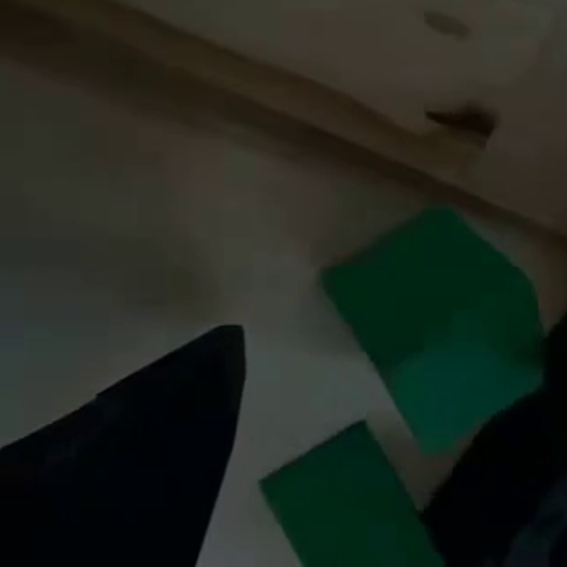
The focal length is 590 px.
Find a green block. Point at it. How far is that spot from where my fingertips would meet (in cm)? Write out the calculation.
Where the fingertips would meet: at (399, 346), depth ≈ 10.9 cm
Green block: at (431, 296), depth ≈ 10.6 cm
Forward = object depth − fingertip depth = 10.6 − 10.9 = -0.3 cm
Right of the fingertips ≈ 0.6 cm
Down from the fingertips ≈ -1.0 cm
Straight-line distance = √(forward² + right² + down²) = √((-0.3)² + 0.6² + (-1.0)²) = 1.2 cm
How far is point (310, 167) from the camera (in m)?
0.104
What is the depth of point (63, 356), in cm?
10.7
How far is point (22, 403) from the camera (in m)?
0.109
